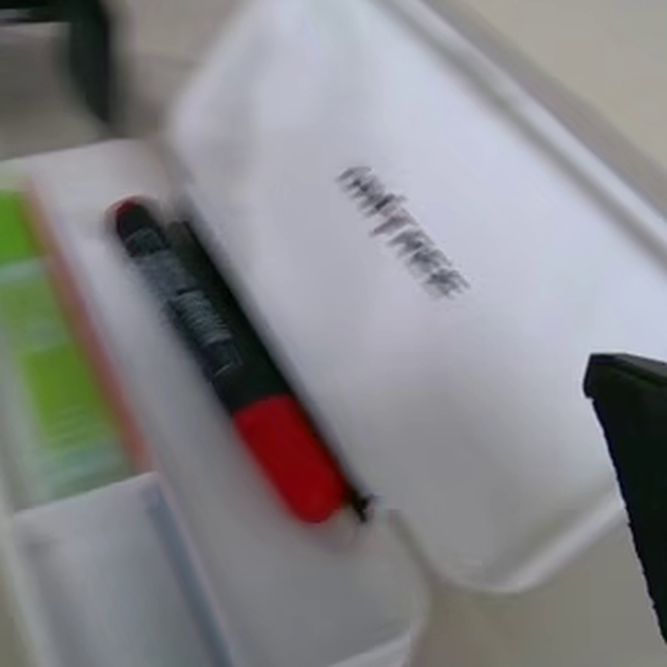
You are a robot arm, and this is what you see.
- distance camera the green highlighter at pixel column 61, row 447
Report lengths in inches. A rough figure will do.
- About 10in
